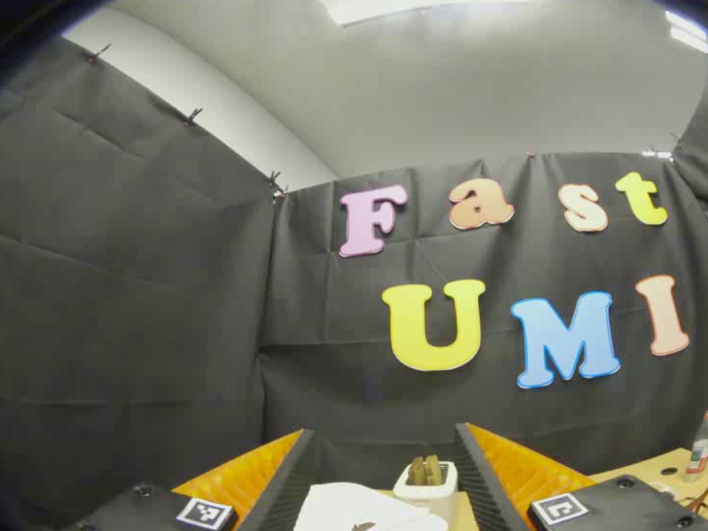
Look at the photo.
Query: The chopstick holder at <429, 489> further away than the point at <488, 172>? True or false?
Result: false
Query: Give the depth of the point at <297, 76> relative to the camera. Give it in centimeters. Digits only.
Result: 249.1
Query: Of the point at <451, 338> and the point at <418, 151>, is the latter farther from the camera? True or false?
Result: true
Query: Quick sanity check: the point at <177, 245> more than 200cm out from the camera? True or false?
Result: false
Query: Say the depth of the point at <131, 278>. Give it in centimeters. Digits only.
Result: 78.7
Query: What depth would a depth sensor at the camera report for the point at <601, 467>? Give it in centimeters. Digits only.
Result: 53.5
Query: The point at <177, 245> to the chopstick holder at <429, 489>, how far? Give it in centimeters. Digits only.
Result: 115.6
